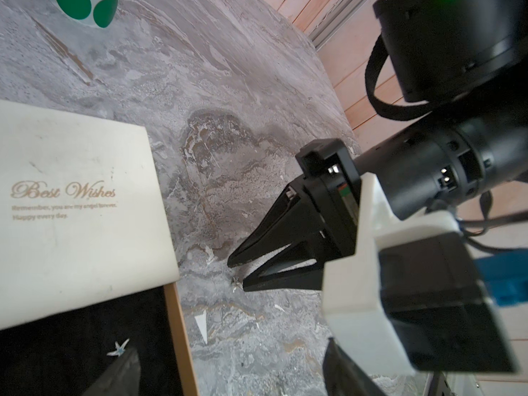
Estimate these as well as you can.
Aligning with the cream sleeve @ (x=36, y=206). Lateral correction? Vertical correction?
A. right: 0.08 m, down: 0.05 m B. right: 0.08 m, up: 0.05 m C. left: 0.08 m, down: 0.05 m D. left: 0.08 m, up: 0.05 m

D. left: 0.08 m, up: 0.05 m

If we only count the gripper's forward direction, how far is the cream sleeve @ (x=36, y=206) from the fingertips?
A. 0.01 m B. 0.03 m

B. 0.03 m

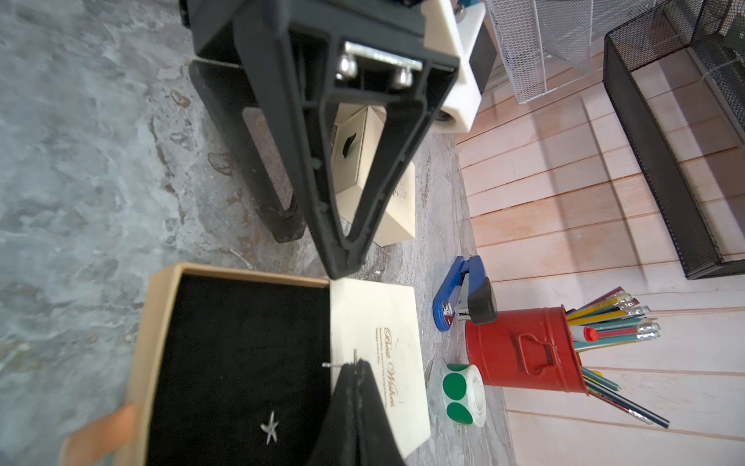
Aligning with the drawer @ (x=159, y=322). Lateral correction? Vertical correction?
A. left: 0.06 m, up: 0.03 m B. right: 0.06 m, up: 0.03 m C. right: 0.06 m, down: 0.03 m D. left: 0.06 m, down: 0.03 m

A. left: 0.06 m, up: 0.03 m

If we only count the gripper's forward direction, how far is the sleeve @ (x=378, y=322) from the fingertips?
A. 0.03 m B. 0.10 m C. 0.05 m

C. 0.05 m

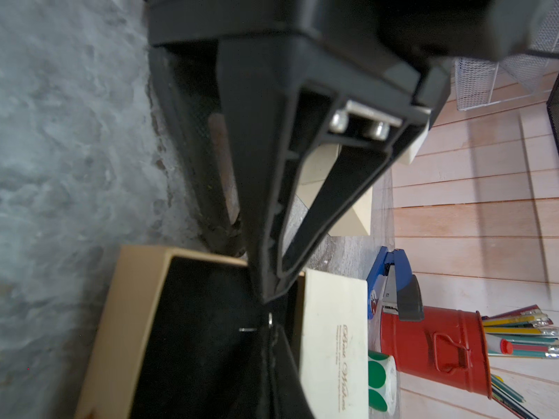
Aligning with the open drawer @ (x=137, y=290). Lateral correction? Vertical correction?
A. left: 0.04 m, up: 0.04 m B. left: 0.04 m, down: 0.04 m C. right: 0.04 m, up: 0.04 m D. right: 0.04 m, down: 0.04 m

A. left: 0.04 m, up: 0.04 m

